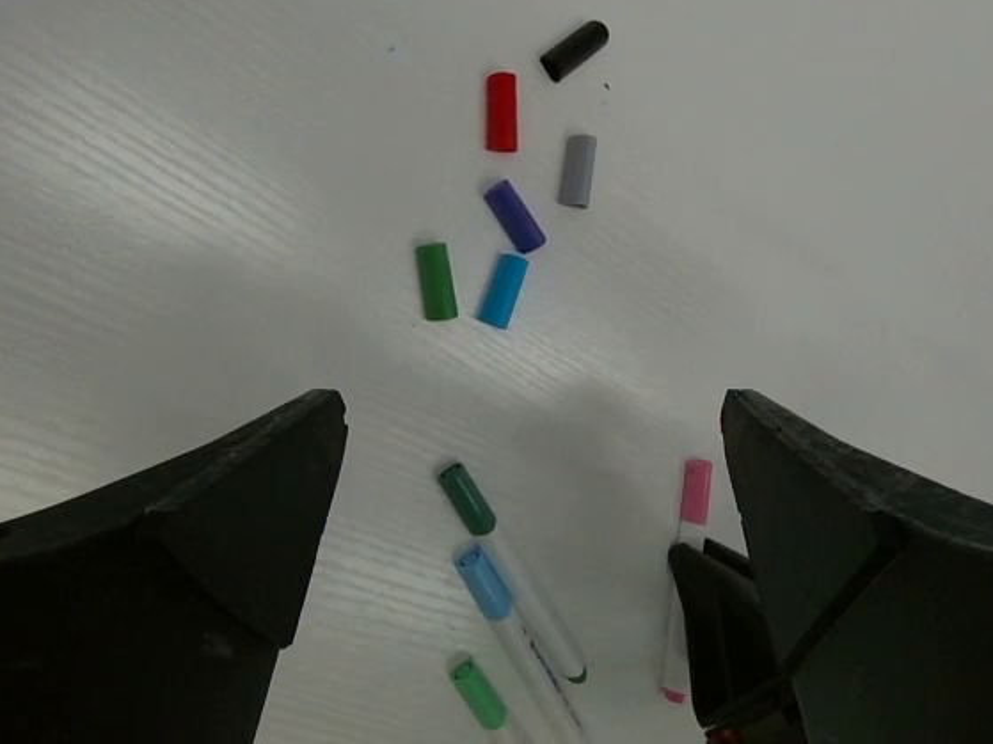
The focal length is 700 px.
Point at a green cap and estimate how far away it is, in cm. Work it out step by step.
Position in the image: (460, 490)
Edges: (447, 467), (488, 533)
Apparent size = √((488 - 447)² + (533 - 467)²) = 78 px
Physical size ≈ 3.3 cm
Depth = focal length × physical size / apparent size = 700 × 3.3 / 78 = 29.6 cm
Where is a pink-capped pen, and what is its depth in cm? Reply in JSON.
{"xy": [699, 469], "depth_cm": 34.4}
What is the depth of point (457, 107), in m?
0.276
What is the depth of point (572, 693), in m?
0.322
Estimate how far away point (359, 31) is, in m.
0.257
